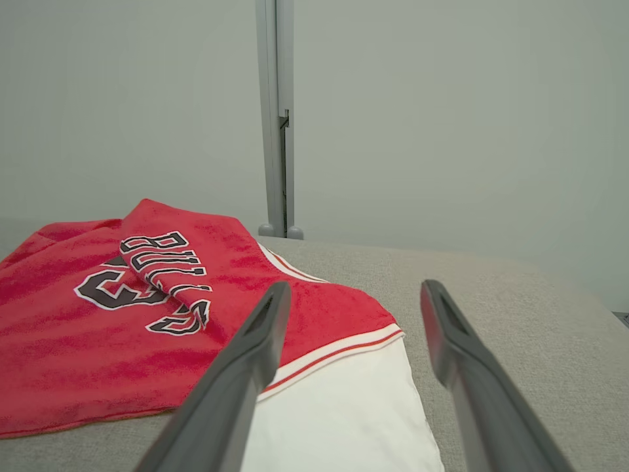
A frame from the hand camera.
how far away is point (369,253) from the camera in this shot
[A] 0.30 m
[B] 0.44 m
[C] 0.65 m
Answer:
B
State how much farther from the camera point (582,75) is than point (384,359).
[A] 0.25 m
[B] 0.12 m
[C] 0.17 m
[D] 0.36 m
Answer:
D
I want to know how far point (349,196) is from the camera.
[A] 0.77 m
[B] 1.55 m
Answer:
A
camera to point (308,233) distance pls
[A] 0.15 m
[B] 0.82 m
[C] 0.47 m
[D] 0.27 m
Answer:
B
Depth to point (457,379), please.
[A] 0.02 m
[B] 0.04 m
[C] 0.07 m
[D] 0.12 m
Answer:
C
